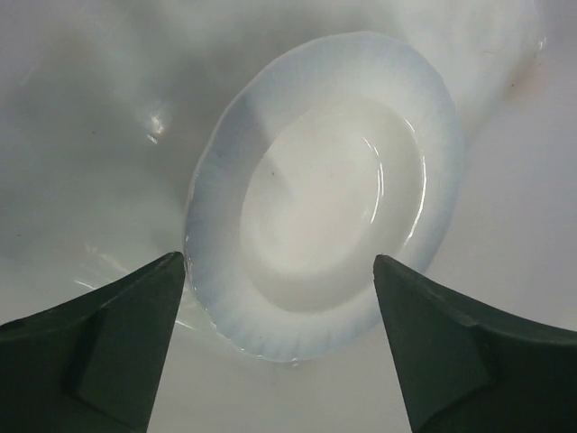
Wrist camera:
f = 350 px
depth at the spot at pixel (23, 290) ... 0.176 metres
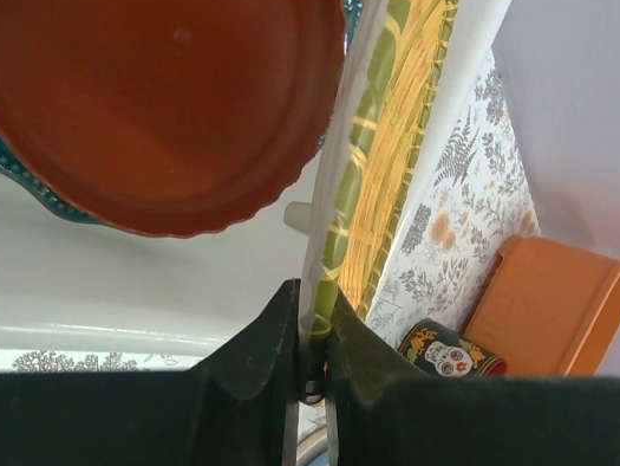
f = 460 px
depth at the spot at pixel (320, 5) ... 0.237 metres
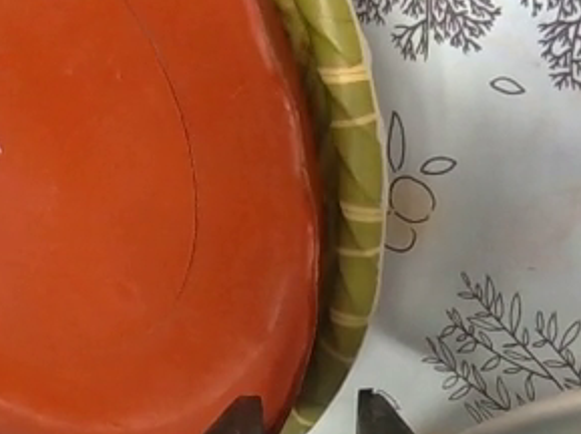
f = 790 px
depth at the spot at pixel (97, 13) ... 0.146 metres
